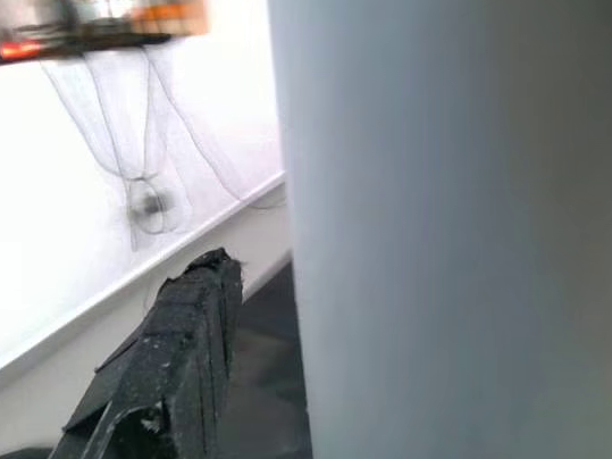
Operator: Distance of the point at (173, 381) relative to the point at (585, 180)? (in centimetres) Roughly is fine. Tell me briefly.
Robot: The point at (173, 381) lies at a distance from the point at (585, 180) of about 6 cm.
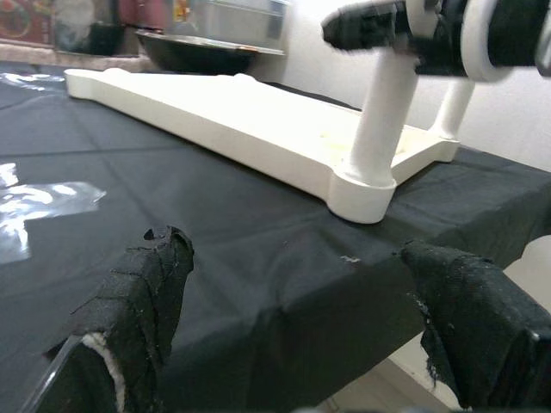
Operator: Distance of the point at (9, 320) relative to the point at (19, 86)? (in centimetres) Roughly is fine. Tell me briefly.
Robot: The point at (9, 320) lies at a distance from the point at (19, 86) of about 49 cm.
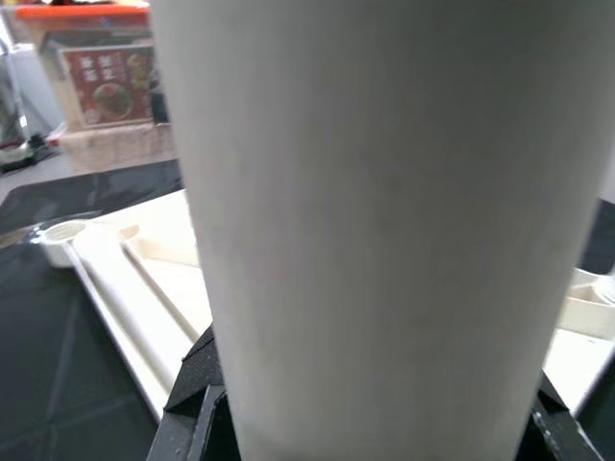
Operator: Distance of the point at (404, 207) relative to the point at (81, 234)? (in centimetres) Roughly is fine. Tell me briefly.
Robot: The point at (404, 207) lies at a distance from the point at (81, 234) of about 47 cm.
